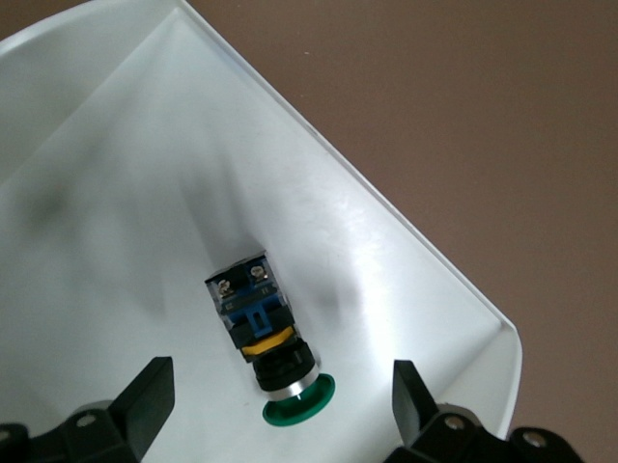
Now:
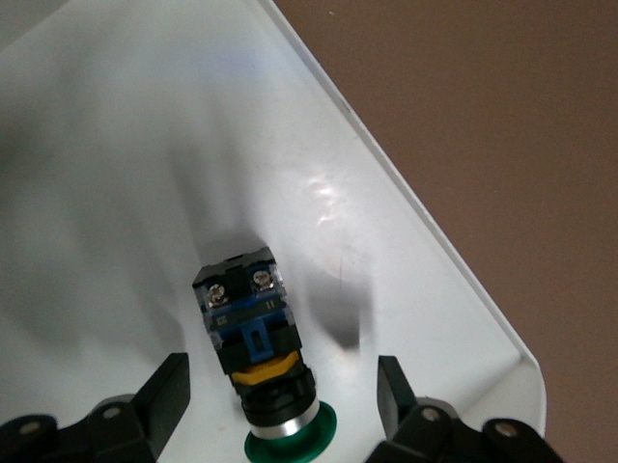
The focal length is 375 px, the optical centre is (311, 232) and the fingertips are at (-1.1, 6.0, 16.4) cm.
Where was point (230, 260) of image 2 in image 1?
[236, 263]
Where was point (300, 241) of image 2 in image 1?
[292, 242]
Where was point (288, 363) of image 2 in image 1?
[284, 336]
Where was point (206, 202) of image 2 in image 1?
[213, 219]
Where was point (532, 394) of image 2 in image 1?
[509, 353]
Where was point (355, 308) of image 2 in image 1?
[344, 291]
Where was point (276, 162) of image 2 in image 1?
[265, 182]
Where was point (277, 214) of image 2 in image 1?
[270, 223]
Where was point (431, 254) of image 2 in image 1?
[404, 241]
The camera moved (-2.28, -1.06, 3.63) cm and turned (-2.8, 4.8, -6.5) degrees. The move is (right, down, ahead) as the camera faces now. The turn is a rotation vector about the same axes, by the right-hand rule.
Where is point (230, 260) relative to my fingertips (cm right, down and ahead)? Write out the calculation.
In image 1: (236, 263)
Lens distortion: small
Without the rotation = (236, 263) rotated by (2.8, -4.8, 6.5) degrees = (201, 234)
Parallax in x = 201 − 230 = -29 px
Pixels from centre = 201 − 311 = -110 px
Depth = (focal length × move right − pixels from centre × move ahead) ÷ parallax = (375 × (-2.28) − (-110) × 3.63) ÷ (-29) = (-855 − (-399.3)) ÷ (-29) = -455.7 ÷ (-29) = 15.7 cm
Right of the camera = (x − centre x) × depth ÷ focal length = (230 − 311) × 15.7 ÷ 375 = -3.4 cm
Down from the camera = (y − centre y) × depth ÷ focal length = (260 − 232) × 15.7 ÷ 375 = 1.2 cm
From the fingertips = (right, down, depth) − fingertips = (-3.4, 1.2, 15.7) − (-1.1, 6.0, 16.4) = (-2.3, -4.8, -0.7) cm
Between the fingers? no
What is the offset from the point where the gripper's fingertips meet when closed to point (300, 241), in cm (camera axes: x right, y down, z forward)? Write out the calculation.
In image 1: (292, 242)
Lens distortion: small
Without the rotation = (292, 242) rotated by (2.8, -4.8, 6.5) degrees = (260, 220)
Parallax in x = 260 − 300 = -40 px
Pixels from centre = 260 − 311 = -51 px
Depth = (focal length × move right − pixels from centre × move ahead) ÷ parallax = (375 × (-2.28) − (-51) × 3.63) ÷ (-40) = (-855 − (-185.13)) ÷ (-40) = -669.87 ÷ (-40) = 16.7 cm
Right of the camera = (x − centre x) × depth ÷ focal length = (300 − 311) × 16.7 ÷ 375 = -0.5 cm
Down from the camera = (y − centre y) × depth ÷ focal length = (241 − 232) × 16.7 ÷ 375 = 0.4 cm
From the fingertips = (right, down, depth) − fingertips = (-0.5, 0.4, 16.7) − (-1.1, 6.0, 16.4) = (0.6, -5.6, 0.3) cm
Between the fingers? no
